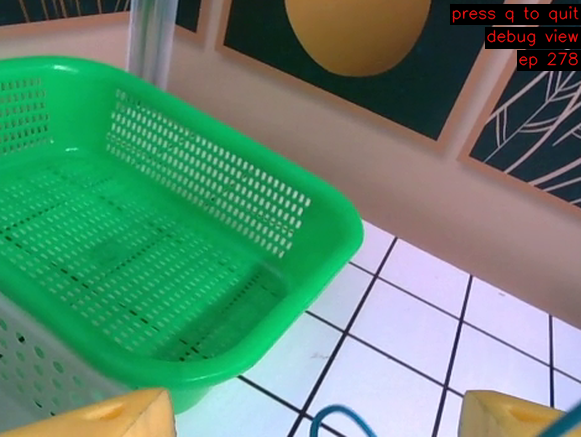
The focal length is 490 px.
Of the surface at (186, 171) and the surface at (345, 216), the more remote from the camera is the surface at (186, 171).
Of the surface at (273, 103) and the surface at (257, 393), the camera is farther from the surface at (273, 103).
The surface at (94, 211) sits 48.1 cm from the camera.
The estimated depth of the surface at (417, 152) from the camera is 60.6 cm.
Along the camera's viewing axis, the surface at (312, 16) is 59.5 cm out.
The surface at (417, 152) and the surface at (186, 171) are 28.5 cm apart.
